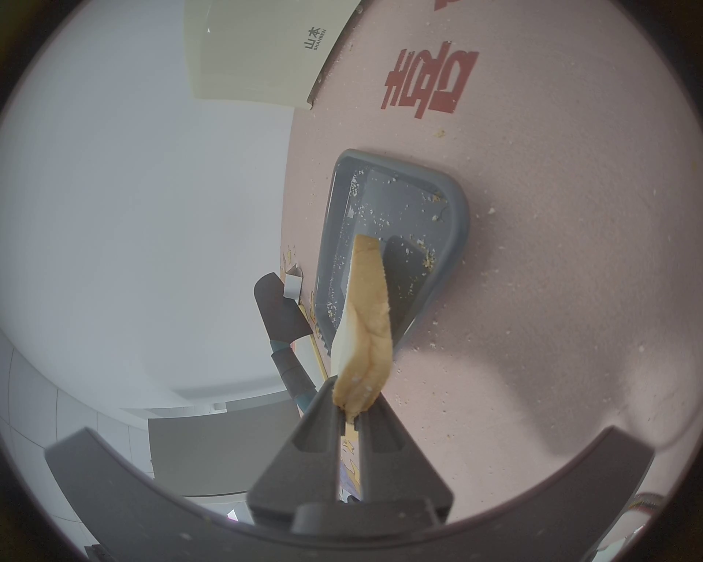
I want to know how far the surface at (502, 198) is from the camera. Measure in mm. 48 millimeters.
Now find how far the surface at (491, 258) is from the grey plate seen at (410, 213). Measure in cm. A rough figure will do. 4 centimeters.
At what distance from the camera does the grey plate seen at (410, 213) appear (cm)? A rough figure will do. 8 centimeters.
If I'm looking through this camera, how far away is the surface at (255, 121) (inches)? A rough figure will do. 11 inches.
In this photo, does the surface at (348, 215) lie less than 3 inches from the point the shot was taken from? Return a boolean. False
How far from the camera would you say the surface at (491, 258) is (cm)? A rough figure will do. 5 centimeters.
